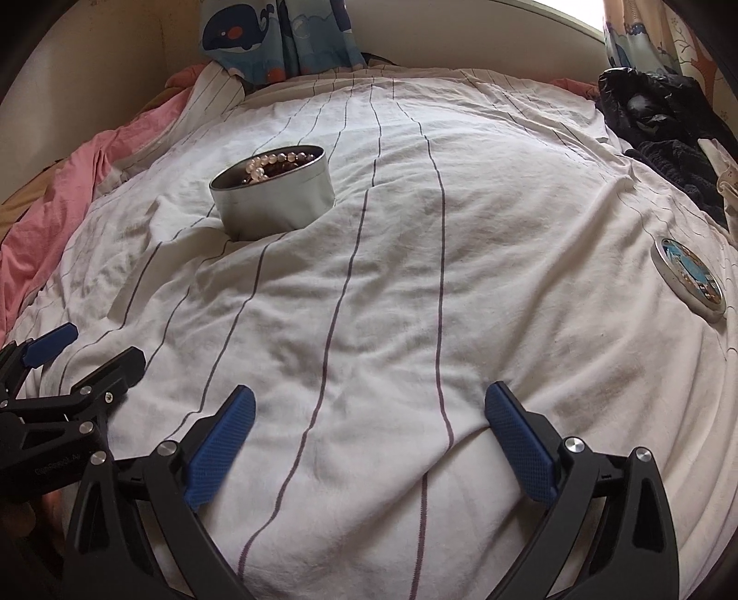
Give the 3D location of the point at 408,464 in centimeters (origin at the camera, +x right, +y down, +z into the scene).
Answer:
(1.3, 5.1, 8.3)

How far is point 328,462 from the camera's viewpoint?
0.089 m

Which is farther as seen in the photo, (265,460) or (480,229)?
(480,229)

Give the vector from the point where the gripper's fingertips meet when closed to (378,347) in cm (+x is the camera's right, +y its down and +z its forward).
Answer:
(0.3, -1.9, 0.2)

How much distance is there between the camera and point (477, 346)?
0.122m

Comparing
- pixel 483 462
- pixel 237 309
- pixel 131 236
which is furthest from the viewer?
pixel 131 236

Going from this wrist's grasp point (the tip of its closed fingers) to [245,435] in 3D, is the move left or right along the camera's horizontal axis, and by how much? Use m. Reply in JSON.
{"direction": "left", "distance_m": 0.051}

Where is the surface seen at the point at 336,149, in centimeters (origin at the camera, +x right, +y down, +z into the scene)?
(-4.0, -18.7, 29.2)

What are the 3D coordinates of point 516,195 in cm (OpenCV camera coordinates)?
(11.2, -8.8, 18.5)

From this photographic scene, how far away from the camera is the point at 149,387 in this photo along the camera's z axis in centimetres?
11.4

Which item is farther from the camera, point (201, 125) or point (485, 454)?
point (201, 125)

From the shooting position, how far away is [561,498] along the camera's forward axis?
0.146ft

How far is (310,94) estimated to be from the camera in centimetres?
59.2

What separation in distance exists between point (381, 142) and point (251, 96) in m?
0.678

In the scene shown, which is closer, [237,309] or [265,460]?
[265,460]

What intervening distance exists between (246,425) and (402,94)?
2.358ft

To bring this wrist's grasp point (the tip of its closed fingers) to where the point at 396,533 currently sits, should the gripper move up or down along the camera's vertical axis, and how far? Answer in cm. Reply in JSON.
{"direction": "down", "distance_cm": 3.0}

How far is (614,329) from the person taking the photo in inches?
4.29

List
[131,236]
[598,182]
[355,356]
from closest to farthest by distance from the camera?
1. [355,356]
2. [131,236]
3. [598,182]

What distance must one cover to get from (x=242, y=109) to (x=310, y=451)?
861 millimetres

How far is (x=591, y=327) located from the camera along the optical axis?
115 millimetres

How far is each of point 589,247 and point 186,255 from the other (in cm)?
29.2

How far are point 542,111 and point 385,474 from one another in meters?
0.762

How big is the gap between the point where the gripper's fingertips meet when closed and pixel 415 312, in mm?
43

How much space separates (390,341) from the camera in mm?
132

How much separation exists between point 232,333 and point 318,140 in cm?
29.8

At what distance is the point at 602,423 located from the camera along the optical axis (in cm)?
8.4
